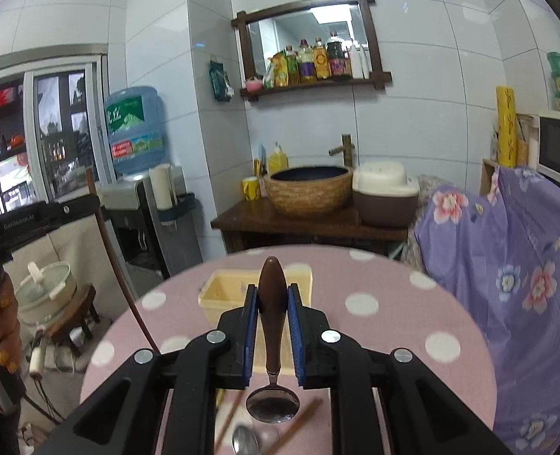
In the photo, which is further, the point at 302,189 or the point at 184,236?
the point at 184,236

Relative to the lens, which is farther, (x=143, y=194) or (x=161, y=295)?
(x=143, y=194)

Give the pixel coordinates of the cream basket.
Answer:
(225, 291)

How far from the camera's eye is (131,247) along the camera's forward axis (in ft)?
3.350

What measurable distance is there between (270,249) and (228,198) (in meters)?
0.531

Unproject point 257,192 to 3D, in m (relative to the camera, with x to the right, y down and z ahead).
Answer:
(-0.117, -0.181, 1.227)

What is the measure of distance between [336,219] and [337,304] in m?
0.451

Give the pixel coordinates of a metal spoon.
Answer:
[247, 445]

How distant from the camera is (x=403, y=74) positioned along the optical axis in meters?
0.856

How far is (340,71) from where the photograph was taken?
0.864 m

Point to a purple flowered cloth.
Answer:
(524, 252)

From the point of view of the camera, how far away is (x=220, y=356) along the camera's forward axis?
0.226 ft

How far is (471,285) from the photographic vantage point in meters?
0.573

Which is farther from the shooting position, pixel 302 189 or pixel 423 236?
pixel 302 189

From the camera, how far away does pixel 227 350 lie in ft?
0.235

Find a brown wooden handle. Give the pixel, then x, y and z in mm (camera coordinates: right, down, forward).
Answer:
(272, 291), at (-4, 30, 112)

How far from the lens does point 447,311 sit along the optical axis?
1.230 feet

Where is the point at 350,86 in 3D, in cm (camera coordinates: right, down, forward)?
(35.0, -68.8, 98.4)

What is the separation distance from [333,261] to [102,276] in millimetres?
1088

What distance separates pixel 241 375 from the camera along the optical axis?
60 mm

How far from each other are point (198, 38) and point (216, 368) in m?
1.210
